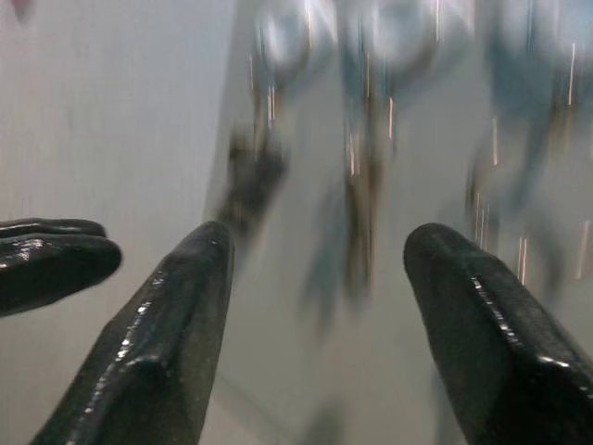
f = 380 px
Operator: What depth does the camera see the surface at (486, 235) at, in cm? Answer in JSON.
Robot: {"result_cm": 12.6}
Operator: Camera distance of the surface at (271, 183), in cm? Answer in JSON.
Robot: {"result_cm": 19.2}
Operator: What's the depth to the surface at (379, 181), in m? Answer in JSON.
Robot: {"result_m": 0.151}
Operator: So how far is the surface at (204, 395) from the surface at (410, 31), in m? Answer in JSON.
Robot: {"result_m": 0.138}
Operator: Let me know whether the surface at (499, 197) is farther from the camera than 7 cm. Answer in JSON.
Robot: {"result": true}
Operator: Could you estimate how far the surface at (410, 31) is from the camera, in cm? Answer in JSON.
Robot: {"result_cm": 14.0}
